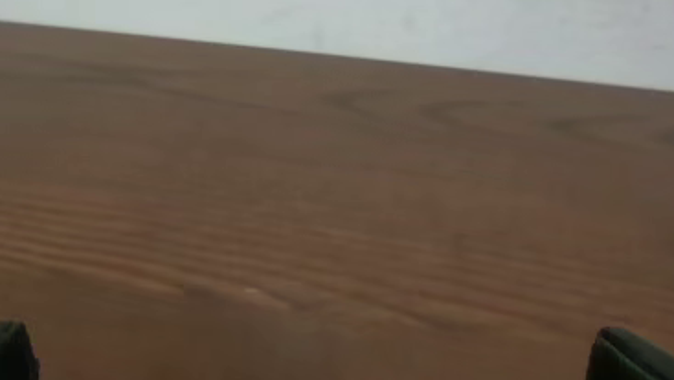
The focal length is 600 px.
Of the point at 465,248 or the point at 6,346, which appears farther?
the point at 465,248

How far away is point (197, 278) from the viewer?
0.338 metres

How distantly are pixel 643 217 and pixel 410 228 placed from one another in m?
0.171

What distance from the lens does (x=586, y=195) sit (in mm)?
445

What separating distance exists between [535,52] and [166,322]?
1.519 ft

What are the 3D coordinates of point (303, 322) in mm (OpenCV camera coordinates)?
(-18, 69, 321)

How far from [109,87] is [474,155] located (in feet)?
1.043

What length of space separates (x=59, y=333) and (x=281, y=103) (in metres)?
0.280

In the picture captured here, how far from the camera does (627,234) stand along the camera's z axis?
412 mm

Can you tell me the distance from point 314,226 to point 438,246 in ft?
0.257

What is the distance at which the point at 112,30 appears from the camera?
2.019ft

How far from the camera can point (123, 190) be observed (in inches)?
15.62

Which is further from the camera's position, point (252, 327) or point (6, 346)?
point (252, 327)

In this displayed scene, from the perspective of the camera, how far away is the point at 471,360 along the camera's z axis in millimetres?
312

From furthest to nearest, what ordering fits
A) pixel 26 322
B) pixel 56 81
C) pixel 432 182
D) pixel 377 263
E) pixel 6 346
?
pixel 56 81 > pixel 432 182 > pixel 377 263 > pixel 26 322 > pixel 6 346

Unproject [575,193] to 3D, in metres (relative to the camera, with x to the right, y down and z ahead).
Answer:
(0.173, 0.002, 0.446)

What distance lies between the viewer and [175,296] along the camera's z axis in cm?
32.6

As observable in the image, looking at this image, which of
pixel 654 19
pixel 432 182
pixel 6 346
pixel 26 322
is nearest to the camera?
pixel 6 346

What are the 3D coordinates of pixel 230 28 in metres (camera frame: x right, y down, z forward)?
(-0.112, -0.169, 0.608)

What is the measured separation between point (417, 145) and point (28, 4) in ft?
1.449

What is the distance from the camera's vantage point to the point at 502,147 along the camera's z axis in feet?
1.612

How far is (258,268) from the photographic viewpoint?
1.147 ft

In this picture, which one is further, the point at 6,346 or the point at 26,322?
the point at 26,322
